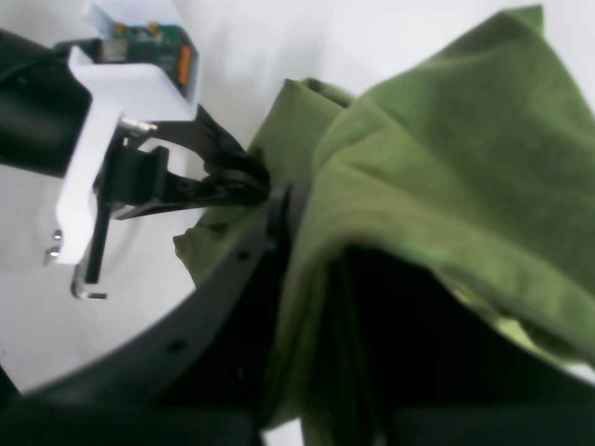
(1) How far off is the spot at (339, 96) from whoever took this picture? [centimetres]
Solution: Approximately 26.6 cm.
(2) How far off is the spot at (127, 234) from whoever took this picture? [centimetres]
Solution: Approximately 30.0 cm.
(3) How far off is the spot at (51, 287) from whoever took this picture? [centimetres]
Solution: Approximately 31.1 cm.
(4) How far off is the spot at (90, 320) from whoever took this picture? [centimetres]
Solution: Approximately 29.4 cm.
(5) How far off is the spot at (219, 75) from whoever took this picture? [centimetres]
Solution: Approximately 30.4 cm.
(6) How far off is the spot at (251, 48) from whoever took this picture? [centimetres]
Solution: Approximately 30.0 cm.
